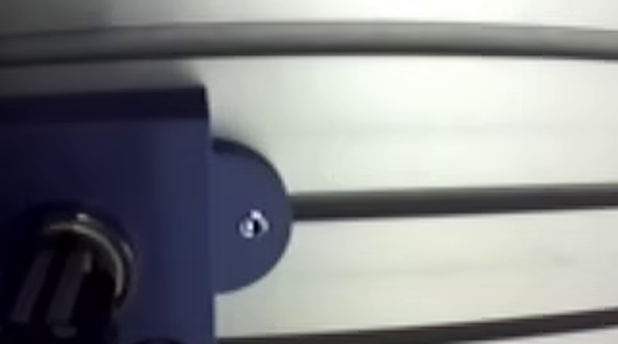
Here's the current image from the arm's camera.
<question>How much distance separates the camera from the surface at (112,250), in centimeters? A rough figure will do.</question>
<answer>17 cm.</answer>
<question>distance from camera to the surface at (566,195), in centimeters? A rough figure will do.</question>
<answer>23 cm.</answer>
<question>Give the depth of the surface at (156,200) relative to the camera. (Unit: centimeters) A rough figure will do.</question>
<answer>18 cm.</answer>
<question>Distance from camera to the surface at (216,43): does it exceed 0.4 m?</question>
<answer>No.</answer>
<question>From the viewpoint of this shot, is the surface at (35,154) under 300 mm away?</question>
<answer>Yes.</answer>
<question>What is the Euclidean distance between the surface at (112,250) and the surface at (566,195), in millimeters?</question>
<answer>146 mm.</answer>
